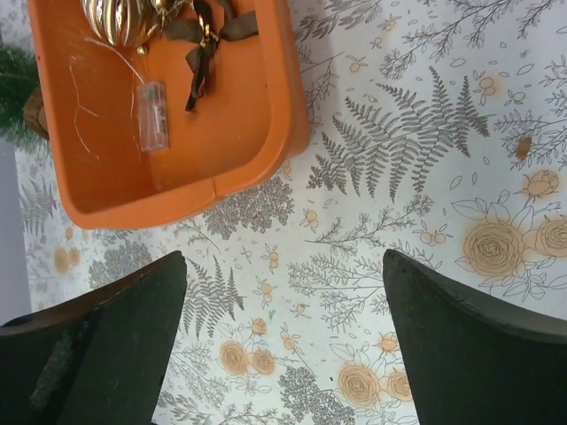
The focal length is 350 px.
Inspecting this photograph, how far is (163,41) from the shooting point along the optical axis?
1.332 ft

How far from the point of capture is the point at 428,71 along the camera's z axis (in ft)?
0.91

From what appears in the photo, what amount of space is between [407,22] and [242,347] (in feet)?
1.17

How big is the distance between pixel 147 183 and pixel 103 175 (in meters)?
0.05

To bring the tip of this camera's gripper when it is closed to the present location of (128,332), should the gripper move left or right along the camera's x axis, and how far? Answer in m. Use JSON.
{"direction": "left", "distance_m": 0.042}

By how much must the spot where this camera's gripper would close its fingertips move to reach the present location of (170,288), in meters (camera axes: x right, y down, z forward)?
(-0.041, 0.007, -0.021)

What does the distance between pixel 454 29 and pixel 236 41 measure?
206mm

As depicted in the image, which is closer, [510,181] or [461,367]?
[461,367]

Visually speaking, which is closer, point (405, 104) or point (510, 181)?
point (510, 181)

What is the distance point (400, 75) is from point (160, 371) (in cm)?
27.6

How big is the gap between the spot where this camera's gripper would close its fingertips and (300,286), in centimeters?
20.4

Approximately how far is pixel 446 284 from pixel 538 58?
0.755ft

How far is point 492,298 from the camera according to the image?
0.294 feet

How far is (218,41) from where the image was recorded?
0.36m

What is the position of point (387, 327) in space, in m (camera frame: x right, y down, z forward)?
(0.089, 0.098, 0.305)

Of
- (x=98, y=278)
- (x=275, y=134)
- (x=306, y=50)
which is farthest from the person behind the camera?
(x=98, y=278)

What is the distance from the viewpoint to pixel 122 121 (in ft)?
1.29

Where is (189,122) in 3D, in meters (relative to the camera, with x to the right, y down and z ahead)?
(-0.112, -0.107, 0.396)

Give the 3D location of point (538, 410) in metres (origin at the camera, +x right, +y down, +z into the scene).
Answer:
(0.045, 0.035, 0.062)

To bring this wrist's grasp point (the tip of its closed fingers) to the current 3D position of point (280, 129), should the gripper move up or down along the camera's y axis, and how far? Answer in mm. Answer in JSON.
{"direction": "up", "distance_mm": 75}

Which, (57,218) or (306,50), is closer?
(306,50)

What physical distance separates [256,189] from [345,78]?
5.47 inches

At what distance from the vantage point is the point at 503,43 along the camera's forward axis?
25.0 cm

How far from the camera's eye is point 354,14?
302 mm

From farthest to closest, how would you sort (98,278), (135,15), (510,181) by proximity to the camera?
1. (98,278)
2. (135,15)
3. (510,181)

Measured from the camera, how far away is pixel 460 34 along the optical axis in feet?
0.86

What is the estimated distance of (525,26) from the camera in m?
0.24
